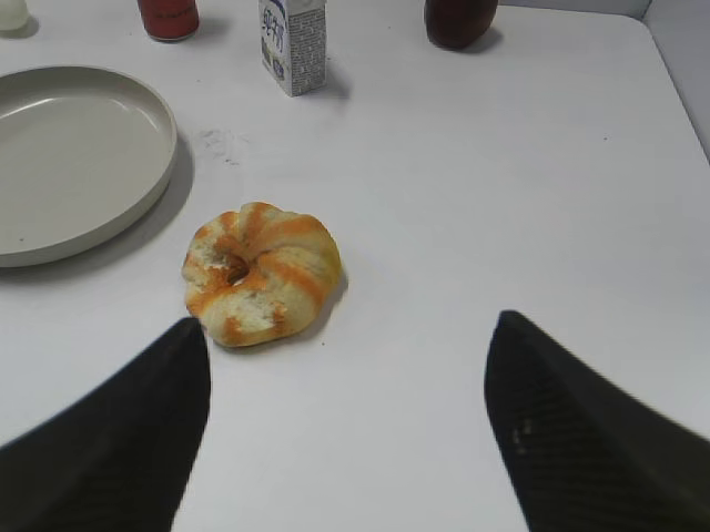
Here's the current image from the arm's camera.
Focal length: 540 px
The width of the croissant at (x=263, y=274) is 10.4 cm.
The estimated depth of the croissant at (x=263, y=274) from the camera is 33.6 cm.
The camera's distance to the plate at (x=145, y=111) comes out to 47.1 cm.
